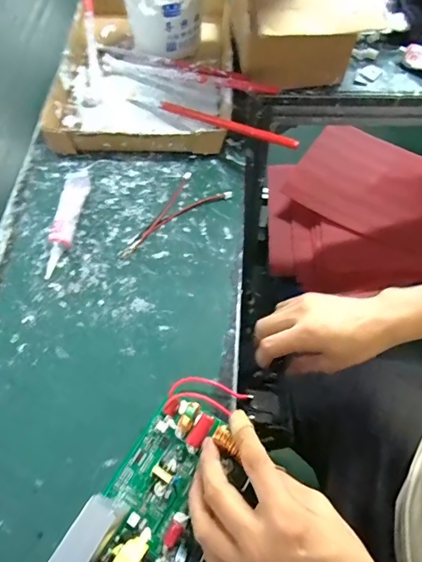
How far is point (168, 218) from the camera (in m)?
0.443
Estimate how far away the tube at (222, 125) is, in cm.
46.5
